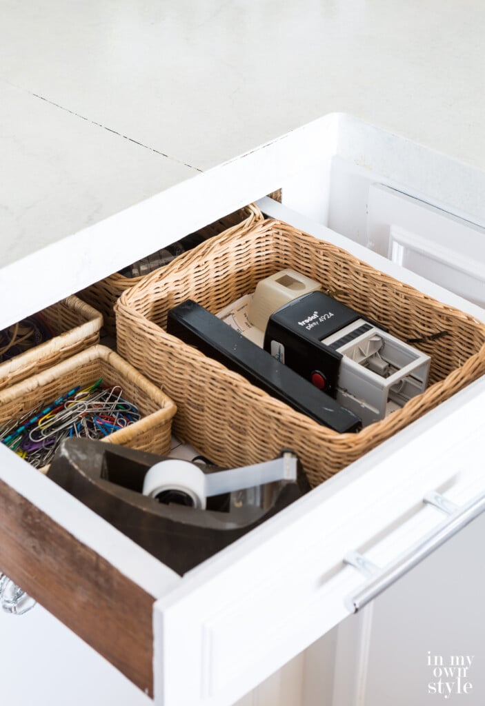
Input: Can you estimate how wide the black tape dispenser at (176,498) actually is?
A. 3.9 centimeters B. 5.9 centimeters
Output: B.
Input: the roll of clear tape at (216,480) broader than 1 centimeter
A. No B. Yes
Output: B.
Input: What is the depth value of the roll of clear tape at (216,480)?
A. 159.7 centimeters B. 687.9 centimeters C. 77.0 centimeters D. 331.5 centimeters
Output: C.
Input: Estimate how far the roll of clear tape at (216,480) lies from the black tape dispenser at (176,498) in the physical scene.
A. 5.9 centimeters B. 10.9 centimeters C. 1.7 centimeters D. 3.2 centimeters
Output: D.
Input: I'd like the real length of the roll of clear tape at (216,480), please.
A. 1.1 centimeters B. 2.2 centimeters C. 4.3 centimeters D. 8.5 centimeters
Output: D.
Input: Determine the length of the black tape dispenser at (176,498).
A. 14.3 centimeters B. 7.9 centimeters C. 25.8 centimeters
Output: A.
